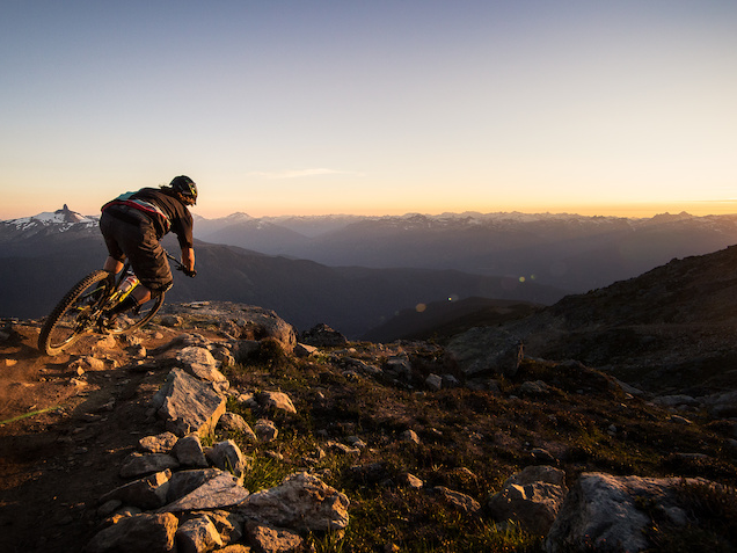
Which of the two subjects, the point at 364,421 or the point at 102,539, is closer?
the point at 102,539

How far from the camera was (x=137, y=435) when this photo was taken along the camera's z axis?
599cm

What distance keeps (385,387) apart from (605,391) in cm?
1254

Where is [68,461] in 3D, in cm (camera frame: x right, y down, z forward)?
(-403, 254, 530)

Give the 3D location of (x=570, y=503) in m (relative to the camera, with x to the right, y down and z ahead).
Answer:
(2.42, 2.70, 3.94)

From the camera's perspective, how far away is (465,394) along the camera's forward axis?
42.7 feet

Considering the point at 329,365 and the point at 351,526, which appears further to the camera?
the point at 329,365

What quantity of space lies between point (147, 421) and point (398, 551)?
181 inches

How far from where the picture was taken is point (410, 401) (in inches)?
457

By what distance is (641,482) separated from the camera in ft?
12.9

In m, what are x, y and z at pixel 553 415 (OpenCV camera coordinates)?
(6.75, 5.06, 12.10)

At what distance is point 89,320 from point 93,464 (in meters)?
3.99

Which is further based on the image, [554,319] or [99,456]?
[554,319]

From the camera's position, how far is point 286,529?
4.17 meters

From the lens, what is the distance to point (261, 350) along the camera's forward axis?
1197cm

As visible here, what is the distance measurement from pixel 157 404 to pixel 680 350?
131 feet

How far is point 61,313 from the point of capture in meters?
7.68

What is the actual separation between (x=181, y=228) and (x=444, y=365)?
1321cm

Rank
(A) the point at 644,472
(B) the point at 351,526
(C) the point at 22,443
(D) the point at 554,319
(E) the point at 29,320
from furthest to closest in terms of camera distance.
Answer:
(D) the point at 554,319 → (E) the point at 29,320 → (A) the point at 644,472 → (C) the point at 22,443 → (B) the point at 351,526

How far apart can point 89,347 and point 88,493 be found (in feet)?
19.5

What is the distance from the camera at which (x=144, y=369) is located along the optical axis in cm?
895

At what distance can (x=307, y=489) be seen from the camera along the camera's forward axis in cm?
452

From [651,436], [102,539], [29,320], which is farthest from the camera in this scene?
[29,320]
